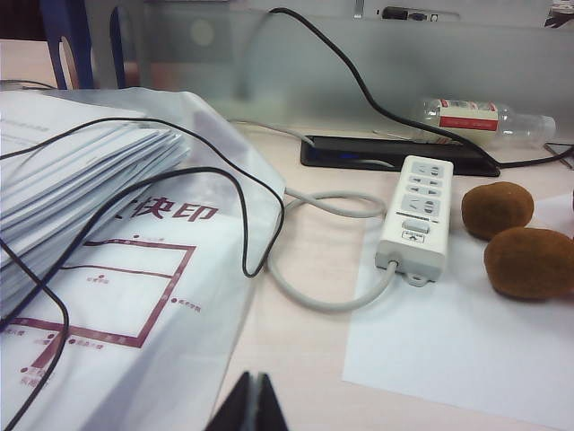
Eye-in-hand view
how far away is the spot at (x=277, y=313) from the spot at (x=20, y=92)
(in mm) Return JSON.
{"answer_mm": 399}

Distance from the spot at (x=329, y=230) to the spot at (x=340, y=332) in mm? Return JSON.
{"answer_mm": 135}

The spot at (x=340, y=332) — depth in mm? Return JSON.
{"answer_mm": 299}

Report the depth value at the spot at (x=300, y=317). (in mm) Return JSON.
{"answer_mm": 310}

Is it the spot at (x=277, y=313) or the spot at (x=329, y=230) that's farther from the camera? Return JSON.
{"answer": "spot at (x=329, y=230)"}

